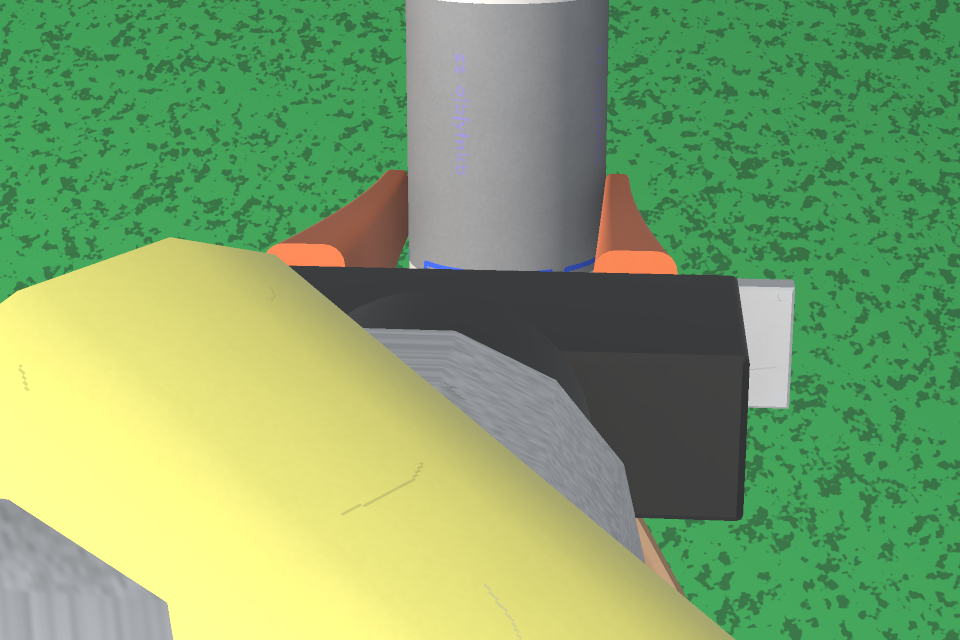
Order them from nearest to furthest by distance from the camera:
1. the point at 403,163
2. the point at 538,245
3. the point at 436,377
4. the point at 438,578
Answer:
the point at 438,578 → the point at 436,377 → the point at 538,245 → the point at 403,163

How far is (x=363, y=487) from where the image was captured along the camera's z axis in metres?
0.177

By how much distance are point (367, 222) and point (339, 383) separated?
20.3cm

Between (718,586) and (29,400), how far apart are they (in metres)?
1.311

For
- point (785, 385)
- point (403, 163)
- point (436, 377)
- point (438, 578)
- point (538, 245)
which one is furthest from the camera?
point (403, 163)

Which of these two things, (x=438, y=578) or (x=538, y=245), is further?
(x=538, y=245)

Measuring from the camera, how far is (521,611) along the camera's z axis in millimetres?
170

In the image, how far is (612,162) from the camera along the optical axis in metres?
1.692

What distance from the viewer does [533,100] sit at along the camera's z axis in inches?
16.50

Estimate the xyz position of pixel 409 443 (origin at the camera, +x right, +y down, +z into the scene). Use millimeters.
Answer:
(-7, 12, 184)

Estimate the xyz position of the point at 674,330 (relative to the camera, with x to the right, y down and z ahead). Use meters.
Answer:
(0.032, 0.002, 0.313)

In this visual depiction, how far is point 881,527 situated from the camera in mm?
1479

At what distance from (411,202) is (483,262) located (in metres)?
0.025

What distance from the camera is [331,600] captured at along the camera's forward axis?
16.5 centimetres

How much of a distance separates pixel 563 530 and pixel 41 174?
5.170 feet

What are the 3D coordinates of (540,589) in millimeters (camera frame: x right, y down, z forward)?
(5, 24, 173)

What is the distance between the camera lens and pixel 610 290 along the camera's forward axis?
33.4cm

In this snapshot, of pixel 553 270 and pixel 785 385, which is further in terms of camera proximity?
pixel 553 270

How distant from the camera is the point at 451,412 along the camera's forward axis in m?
0.200

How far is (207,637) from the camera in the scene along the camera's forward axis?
0.164m

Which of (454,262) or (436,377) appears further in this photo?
(454,262)

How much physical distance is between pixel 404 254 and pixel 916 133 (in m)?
0.471

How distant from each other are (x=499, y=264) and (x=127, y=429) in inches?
10.15
